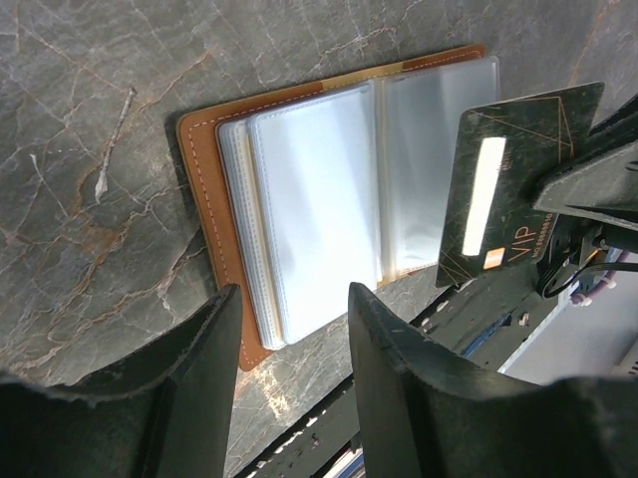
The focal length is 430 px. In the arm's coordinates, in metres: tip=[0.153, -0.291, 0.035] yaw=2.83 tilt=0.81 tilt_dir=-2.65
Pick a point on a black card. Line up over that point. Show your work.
Black card: pixel (522, 134)
Going straight down, the gripper lands at: (269, 279)
Gap right in the picture ≈ 0.077 m
Gap up in the picture ≈ 0.051 m
Picture right, in the arm's axes = (cos(yaw), sin(yaw)) = (cos(2.83), sin(2.83)) = (-0.952, 0.307)
Picture up, in the arm's axes = (-sin(yaw), cos(yaw)) = (-0.307, -0.952)
Move = gap right · picture right + gap up · picture up = 0.077 · (-0.952, 0.307) + 0.051 · (-0.307, -0.952) = (-0.089, -0.025) m
New position = tip + move = (0.153, -0.291) + (-0.089, -0.025) = (0.064, -0.316) m
Length of the move = √((-0.089)² + (-0.025)²) = 0.092 m
Lined up to begin with (within 0.02 m)? 0.092 ≥ 0.02, so no
